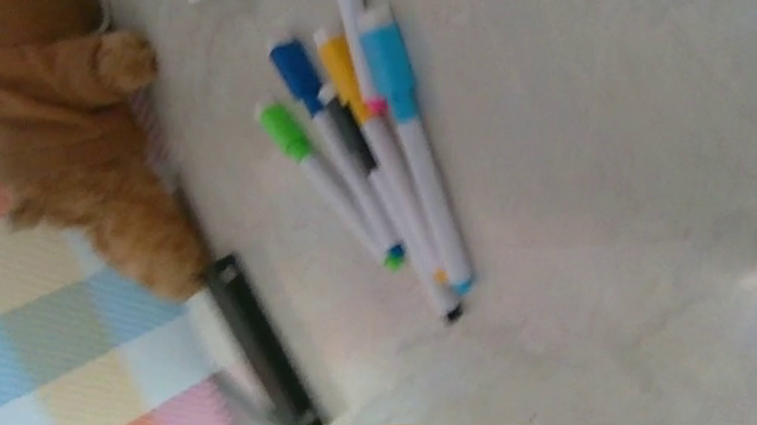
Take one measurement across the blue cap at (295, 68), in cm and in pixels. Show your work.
Physical size ~ 3.4 cm
Endpoints: (281, 43), (318, 111)
Size in the image = sqrt((318 - 281)**2 + (111 - 43)**2) = 77 px
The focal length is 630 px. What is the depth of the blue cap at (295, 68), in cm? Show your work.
Distance = focal length * physical size / size in the image = 630 * 3.4 / 77 = 27.8 cm
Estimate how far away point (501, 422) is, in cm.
28.7
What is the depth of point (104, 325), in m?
0.66
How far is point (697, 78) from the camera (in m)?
0.15
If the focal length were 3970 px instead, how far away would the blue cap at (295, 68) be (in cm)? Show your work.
Distance = focal length * physical size / size in the image = 3970 * 3.4 / 77 = 175.3 cm
